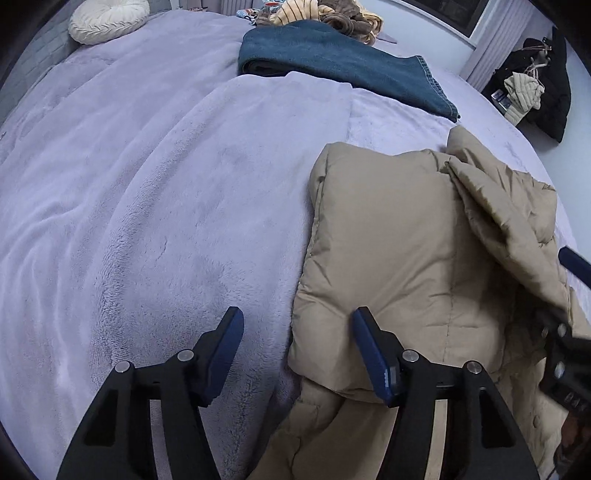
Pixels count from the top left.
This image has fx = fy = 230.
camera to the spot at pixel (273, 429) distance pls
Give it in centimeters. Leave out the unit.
10.3
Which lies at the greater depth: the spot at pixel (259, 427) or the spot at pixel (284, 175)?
spot at pixel (284, 175)
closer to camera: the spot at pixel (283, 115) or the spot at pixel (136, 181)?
spot at pixel (136, 181)
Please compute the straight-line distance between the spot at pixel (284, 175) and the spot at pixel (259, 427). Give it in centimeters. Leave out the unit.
17.7
